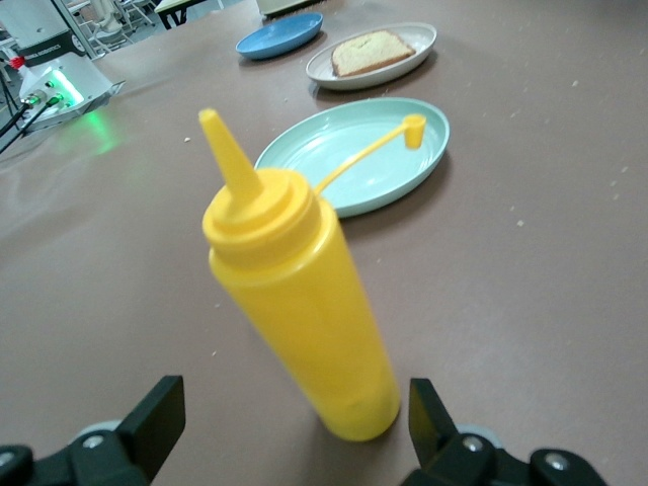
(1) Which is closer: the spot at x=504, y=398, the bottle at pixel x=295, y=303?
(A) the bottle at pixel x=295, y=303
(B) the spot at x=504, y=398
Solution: A
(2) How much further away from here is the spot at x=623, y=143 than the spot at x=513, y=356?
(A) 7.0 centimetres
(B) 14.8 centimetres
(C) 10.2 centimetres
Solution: C
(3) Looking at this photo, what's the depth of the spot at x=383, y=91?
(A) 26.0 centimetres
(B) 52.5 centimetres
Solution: B
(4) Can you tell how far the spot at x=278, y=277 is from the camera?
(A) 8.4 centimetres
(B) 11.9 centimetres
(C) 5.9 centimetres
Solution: B
